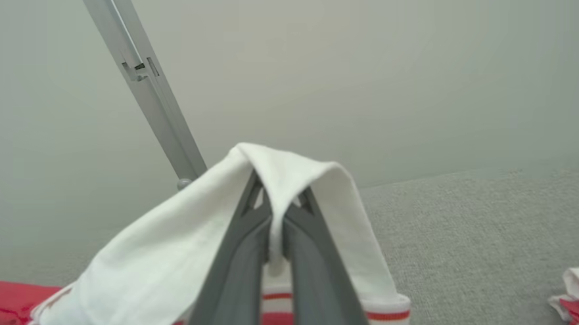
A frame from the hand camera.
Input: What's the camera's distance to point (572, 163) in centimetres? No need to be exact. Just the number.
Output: 34
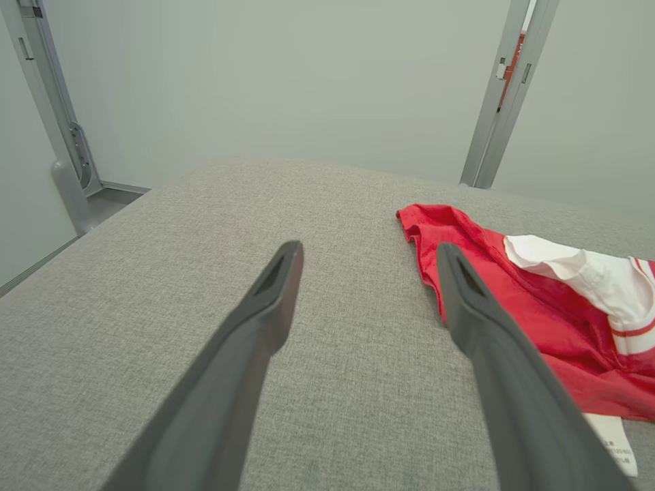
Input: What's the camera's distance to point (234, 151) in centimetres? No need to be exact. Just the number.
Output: 84
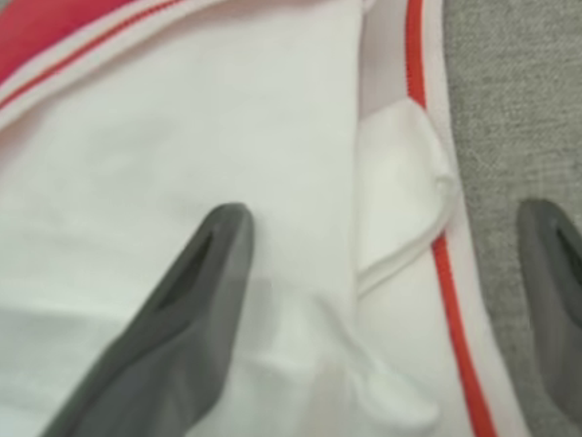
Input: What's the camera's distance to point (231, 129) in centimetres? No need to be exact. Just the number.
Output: 11
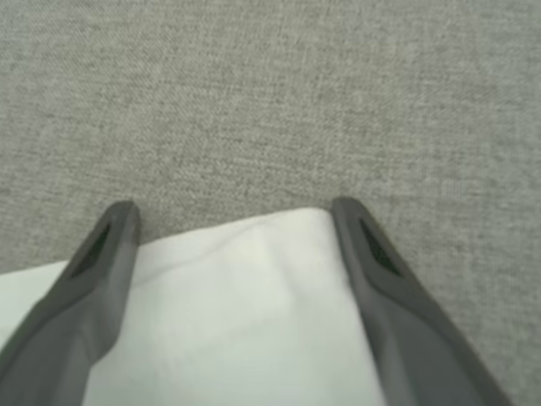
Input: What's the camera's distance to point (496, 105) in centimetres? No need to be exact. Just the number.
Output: 11
